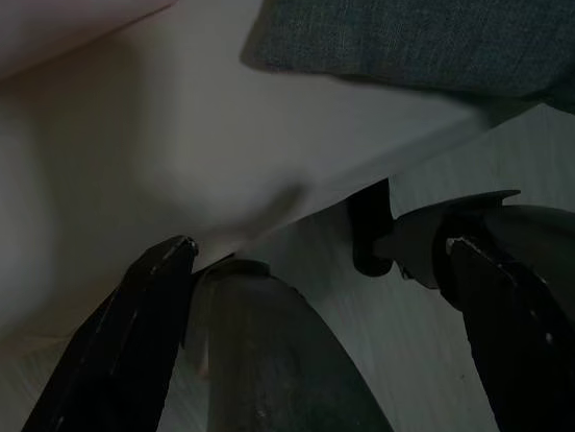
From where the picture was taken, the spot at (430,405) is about 77 centimeters away.
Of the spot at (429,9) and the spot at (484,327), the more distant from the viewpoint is the spot at (429,9).
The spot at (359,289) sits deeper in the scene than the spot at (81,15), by 56 centimeters.
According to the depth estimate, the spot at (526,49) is 17 centimeters from the camera.
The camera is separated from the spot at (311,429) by 16 centimeters.
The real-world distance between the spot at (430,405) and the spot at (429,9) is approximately 76 centimeters.
